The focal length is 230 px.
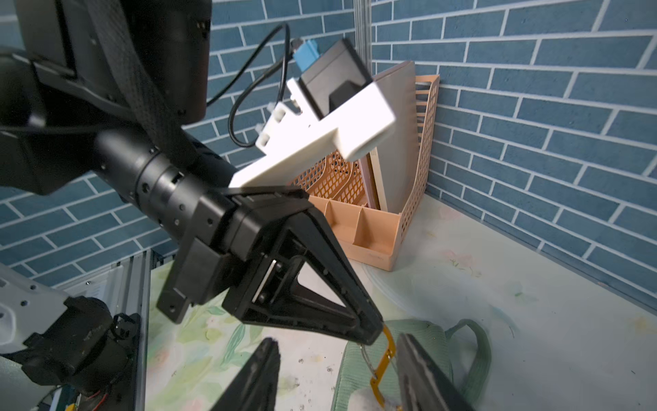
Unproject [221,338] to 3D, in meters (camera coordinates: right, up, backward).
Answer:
(-0.196, -0.209, -0.412)

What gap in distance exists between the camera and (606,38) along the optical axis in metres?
0.313

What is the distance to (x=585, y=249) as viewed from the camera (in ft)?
1.384

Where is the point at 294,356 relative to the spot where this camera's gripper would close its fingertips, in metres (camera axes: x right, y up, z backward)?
(-0.060, -0.166, -0.278)

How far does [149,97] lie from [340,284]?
12.6 cm

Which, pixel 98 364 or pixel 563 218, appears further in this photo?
pixel 563 218

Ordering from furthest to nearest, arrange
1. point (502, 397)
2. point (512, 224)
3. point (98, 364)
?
point (512, 224) > point (98, 364) > point (502, 397)

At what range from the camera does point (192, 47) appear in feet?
0.367

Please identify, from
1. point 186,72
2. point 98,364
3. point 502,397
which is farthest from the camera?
point 98,364

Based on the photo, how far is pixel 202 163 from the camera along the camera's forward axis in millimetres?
136

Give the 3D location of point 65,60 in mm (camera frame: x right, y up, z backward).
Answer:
(-117, 63, -102)

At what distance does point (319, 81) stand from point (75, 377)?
49.7 centimetres

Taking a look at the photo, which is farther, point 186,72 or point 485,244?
point 485,244

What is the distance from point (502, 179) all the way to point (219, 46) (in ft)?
2.212

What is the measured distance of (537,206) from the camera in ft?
1.513

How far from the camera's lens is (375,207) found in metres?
0.481

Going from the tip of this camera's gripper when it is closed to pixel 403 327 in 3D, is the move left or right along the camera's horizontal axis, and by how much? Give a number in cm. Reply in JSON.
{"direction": "right", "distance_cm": 11.8}

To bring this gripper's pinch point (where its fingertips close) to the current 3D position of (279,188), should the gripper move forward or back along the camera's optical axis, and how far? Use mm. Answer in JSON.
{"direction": "forward", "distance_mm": 41}

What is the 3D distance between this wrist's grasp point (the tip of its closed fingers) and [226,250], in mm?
59

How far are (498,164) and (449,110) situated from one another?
0.157m

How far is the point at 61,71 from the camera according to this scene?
102mm

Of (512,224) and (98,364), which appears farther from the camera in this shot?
(512,224)

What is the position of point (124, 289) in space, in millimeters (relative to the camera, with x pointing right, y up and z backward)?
(-475, -163, -527)

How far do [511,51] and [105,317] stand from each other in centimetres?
77.1

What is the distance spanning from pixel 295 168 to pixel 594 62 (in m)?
0.477

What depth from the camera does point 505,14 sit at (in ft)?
1.277

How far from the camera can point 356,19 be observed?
623 millimetres
